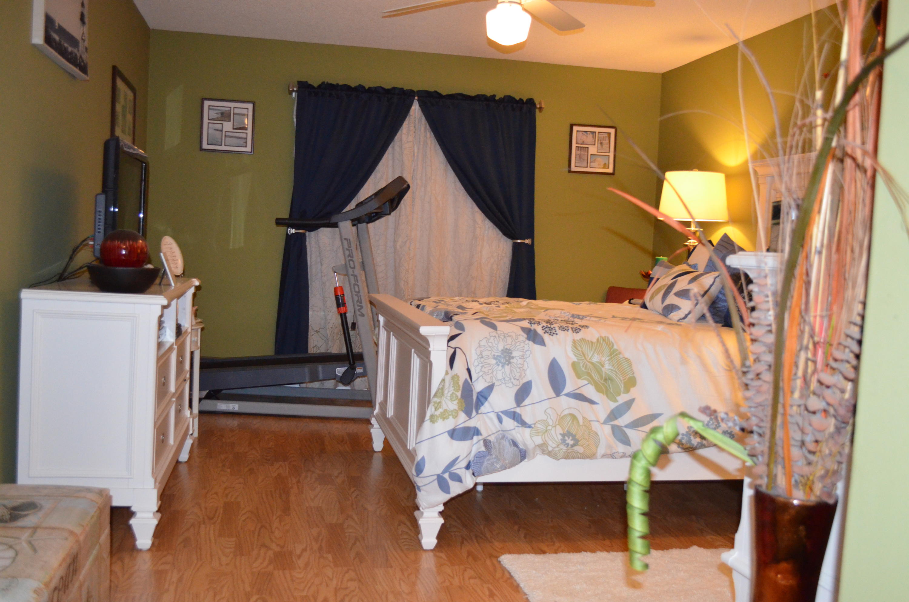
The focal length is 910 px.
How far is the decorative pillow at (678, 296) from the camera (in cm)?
436.0
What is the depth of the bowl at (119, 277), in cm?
320.2
